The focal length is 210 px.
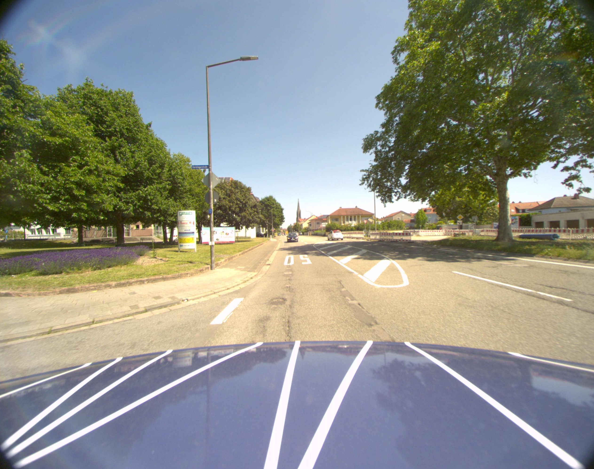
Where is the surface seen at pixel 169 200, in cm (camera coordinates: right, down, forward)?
(-1124, -296, 1891)

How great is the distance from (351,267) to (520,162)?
1355 cm

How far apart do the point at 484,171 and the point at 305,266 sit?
19.5 metres

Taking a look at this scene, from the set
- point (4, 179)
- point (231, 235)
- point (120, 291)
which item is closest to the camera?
point (120, 291)

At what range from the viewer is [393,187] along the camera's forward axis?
20066 mm

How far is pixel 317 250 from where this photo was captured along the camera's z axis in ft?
59.5

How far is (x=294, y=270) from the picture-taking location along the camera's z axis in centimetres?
986

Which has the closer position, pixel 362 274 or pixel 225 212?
pixel 362 274

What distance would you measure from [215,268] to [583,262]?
14252 millimetres

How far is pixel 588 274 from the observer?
21.0 feet

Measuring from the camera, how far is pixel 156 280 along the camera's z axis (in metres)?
6.87

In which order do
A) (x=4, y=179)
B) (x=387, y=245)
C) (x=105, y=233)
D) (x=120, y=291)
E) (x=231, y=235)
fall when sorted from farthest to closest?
1. (x=105, y=233)
2. (x=231, y=235)
3. (x=387, y=245)
4. (x=4, y=179)
5. (x=120, y=291)

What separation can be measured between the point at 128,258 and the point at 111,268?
0.72m

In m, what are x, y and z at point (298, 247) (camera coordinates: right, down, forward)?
(0.14, 1.36, 22.28)

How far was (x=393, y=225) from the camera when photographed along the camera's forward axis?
163ft

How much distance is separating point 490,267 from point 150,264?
14.2 m

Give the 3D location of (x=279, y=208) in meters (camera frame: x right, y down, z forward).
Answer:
(-5.12, -7.89, 63.89)

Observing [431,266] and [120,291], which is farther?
[431,266]

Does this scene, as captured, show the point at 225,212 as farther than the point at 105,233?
No

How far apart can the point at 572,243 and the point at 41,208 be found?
93.0 ft

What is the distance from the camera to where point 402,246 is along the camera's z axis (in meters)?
18.6

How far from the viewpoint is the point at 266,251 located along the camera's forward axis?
1838 cm

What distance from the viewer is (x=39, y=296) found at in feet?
17.9
